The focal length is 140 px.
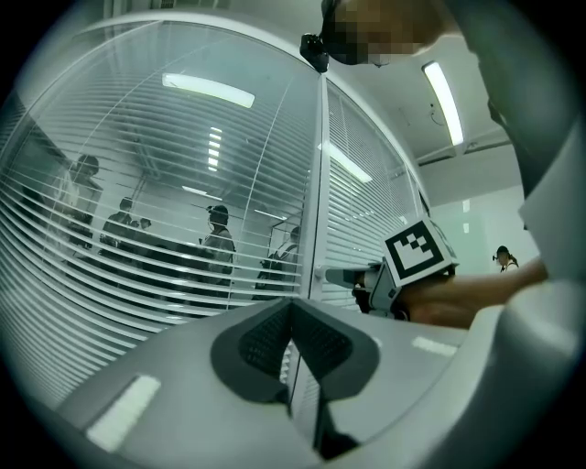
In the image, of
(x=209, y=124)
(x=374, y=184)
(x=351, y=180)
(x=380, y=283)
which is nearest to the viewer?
(x=380, y=283)

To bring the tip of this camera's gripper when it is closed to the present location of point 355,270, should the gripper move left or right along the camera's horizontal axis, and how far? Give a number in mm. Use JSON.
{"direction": "right", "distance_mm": 83}

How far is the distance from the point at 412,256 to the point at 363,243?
1.143 ft

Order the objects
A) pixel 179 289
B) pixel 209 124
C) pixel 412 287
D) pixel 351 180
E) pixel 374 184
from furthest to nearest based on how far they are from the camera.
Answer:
1. pixel 374 184
2. pixel 351 180
3. pixel 209 124
4. pixel 179 289
5. pixel 412 287

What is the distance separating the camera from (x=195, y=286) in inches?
7.52

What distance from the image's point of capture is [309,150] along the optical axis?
1.272ft

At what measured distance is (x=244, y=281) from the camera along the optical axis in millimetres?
239

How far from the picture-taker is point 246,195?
269mm

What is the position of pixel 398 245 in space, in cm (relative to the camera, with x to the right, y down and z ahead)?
(12.2, 1.5, 13.8)

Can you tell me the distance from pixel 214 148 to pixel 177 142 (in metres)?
0.08

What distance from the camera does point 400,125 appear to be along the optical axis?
1711 millimetres

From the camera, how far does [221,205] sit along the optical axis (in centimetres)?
23.8

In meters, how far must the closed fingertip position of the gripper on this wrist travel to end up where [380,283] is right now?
0.11

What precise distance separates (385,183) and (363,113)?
2.204 feet

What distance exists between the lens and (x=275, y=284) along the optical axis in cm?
26.7

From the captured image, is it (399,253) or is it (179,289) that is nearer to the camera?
(399,253)

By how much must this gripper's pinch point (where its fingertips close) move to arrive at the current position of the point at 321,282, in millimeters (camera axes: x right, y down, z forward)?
(57, 58, 190)

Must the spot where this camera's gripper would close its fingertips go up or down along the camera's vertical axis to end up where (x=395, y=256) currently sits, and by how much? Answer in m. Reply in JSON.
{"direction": "up", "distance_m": 0.026}

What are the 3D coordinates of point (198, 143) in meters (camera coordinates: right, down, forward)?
(-0.196, -0.186, 0.222)

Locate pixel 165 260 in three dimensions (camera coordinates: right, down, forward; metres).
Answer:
(-0.206, 0.044, 0.173)

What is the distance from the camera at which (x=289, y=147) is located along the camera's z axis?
350 millimetres

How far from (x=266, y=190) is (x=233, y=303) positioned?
9.28 inches

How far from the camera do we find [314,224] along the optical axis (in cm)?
32.9

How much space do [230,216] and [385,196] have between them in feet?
2.42

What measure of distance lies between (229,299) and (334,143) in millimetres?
596

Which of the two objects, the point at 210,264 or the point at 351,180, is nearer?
the point at 210,264
